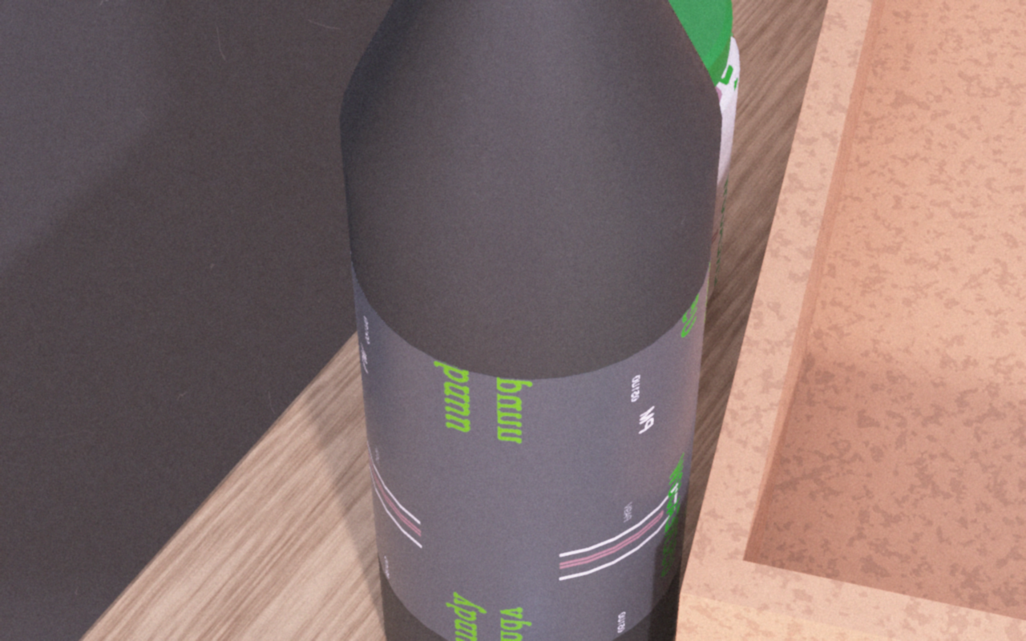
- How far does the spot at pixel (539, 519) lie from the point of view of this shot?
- 512 millimeters
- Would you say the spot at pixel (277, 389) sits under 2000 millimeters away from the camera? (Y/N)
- Y
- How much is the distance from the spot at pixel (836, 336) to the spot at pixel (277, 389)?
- 480 millimeters
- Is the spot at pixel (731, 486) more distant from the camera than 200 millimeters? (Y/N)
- Y
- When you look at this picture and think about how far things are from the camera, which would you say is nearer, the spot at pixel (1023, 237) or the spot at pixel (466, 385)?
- The spot at pixel (466, 385)
